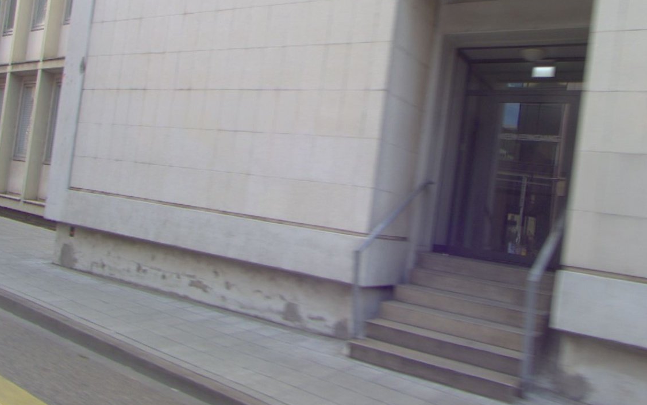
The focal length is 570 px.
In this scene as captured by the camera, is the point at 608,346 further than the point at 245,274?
No

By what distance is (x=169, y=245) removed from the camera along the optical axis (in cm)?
755

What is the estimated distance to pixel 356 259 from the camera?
5.54 meters

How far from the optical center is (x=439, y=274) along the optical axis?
21.0 ft

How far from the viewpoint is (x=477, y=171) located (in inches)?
370

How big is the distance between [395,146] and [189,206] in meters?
2.88

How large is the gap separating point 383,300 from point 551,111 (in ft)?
18.9

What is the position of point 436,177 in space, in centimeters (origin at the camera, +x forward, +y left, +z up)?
(715, -143, 31)

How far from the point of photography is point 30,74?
1622cm

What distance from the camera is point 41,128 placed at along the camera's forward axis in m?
15.7

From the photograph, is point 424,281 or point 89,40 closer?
point 424,281

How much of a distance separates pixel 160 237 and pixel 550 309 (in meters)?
4.96

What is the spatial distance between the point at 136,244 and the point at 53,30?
10.3 metres

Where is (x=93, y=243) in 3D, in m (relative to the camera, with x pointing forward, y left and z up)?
(8.66, 3.46, -0.60)

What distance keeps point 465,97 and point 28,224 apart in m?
12.1

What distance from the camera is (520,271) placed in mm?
6136

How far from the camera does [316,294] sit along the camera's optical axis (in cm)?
643

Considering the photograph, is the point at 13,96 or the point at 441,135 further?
the point at 13,96

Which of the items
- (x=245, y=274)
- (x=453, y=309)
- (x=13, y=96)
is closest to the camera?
(x=453, y=309)

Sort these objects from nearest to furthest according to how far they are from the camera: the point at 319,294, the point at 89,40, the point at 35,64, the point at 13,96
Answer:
the point at 319,294, the point at 89,40, the point at 35,64, the point at 13,96

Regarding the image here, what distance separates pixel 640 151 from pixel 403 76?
2607mm

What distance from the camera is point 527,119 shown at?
36.7 ft

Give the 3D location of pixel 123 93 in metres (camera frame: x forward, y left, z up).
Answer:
(8.40, 2.91, 1.54)
